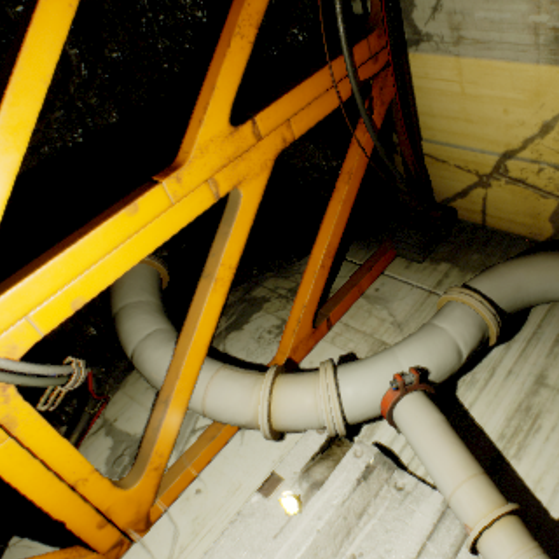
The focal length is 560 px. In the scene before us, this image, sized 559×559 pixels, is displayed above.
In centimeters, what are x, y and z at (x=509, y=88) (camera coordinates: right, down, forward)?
(218, -181, 492)

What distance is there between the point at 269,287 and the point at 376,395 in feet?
8.57

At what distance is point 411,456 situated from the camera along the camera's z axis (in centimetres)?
474

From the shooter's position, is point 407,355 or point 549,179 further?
point 549,179

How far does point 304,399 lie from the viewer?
4641mm

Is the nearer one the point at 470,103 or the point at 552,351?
the point at 552,351

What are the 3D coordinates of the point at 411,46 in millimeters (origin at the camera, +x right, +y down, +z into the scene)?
(1353, -2379, 5405)

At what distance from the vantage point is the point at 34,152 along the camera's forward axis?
512 cm

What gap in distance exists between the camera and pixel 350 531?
4182mm

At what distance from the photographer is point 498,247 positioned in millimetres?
6115

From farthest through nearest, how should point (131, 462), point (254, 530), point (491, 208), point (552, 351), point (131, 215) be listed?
point (491, 208)
point (131, 462)
point (552, 351)
point (254, 530)
point (131, 215)

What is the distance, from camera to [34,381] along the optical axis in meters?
3.92

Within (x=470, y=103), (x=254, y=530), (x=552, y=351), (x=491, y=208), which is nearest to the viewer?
(x=254, y=530)

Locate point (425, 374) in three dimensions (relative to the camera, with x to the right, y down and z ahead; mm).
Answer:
(1238, 786, 4592)

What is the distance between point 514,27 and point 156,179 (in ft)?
10.7

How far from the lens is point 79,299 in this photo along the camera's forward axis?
156 inches

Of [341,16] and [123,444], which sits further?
[123,444]

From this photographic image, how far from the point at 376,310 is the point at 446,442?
2.17 m

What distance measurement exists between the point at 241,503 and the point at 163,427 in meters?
0.95

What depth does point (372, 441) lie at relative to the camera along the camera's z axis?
16.3 feet

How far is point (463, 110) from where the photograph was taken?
17.9 feet

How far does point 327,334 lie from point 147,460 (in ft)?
7.01

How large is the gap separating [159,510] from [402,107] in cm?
444
